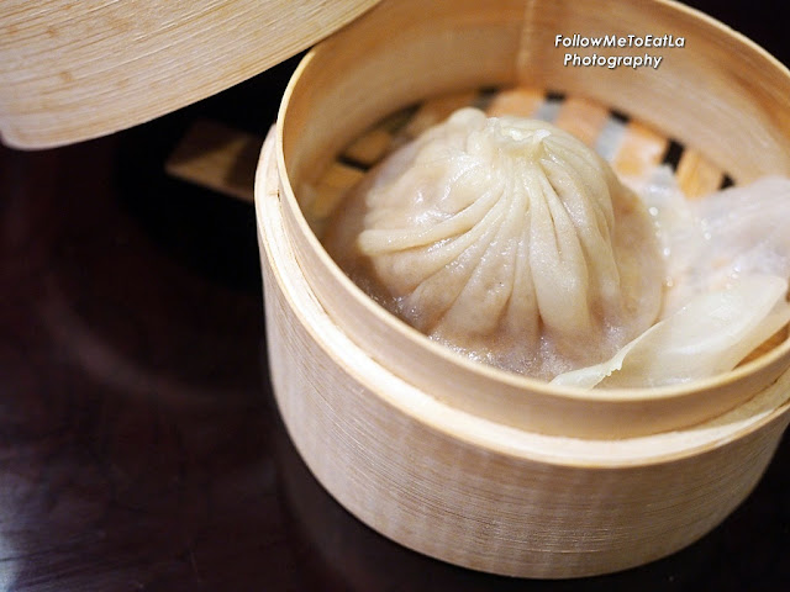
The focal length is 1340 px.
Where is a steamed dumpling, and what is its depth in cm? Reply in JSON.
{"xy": [505, 244], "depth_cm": 25.5}
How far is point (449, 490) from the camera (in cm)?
23.8
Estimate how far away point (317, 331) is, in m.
0.239
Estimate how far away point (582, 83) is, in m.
0.309
